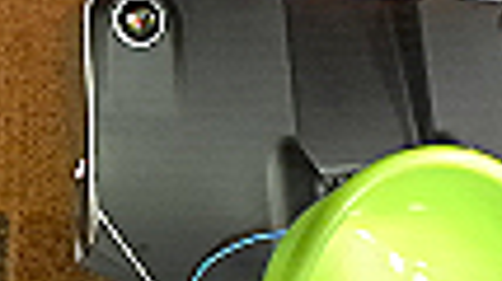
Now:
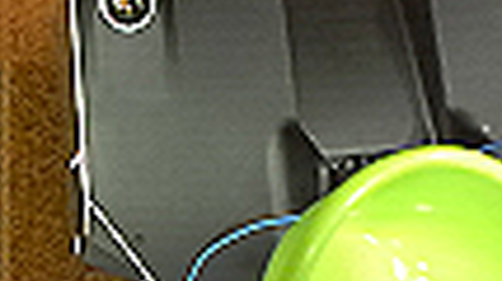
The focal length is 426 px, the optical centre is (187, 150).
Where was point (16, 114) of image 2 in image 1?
[23, 264]
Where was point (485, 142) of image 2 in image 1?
out of view
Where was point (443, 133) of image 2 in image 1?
out of view
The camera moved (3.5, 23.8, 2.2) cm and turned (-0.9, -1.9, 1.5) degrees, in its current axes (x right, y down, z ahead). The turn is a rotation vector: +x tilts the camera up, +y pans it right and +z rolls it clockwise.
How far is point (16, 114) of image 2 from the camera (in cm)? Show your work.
Match in image 1: (23, 264)
Lens distortion: small
Corrected for the turn = (23, 264) rotated by (0.9, 1.9, -1.5) degrees = (43, 260)
Shift in y = 260 − 114 = 146 px
Pixels from centre = 260 − 150 = 110 px
Depth = (focal length × move down − pixels from centre × move ahead) ÷ shift = (426 × 23.8 − 110 × 2.2) ÷ 146 = (10138.8 − 242) ÷ 146 = 9896.8 ÷ 146 = 67.8 cm
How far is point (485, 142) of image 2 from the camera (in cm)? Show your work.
Match in image 1: out of view, so can't triangulate
Depth by eye ≈ 51.9 cm
